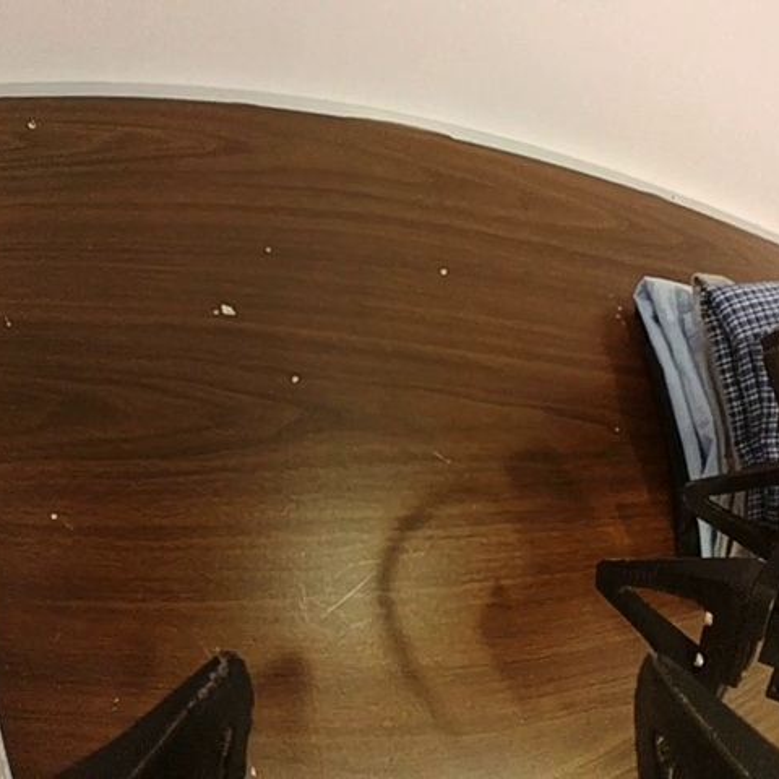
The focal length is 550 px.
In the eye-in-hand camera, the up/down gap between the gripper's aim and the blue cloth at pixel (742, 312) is 0.019 m up.
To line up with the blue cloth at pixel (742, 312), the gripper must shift right.
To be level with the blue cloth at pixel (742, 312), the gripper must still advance 0.223 m.
